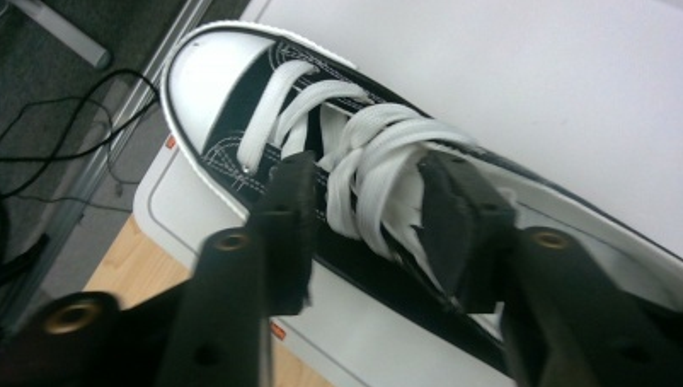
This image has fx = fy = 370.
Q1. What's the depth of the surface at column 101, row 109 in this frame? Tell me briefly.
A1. 4.6ft from the camera.

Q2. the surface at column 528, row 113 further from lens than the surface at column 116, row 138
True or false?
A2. false

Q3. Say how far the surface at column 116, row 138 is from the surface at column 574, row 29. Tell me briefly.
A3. It comes to 4.9ft.

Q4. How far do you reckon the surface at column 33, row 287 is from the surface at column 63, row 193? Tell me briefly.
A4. The distance is about 1.2ft.

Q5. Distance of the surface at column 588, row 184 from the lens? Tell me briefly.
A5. Looks like 1.0ft.

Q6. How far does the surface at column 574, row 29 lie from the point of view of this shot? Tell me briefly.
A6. I'd say 1.0ft.

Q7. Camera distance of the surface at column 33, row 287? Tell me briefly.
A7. Depth: 4.5ft.

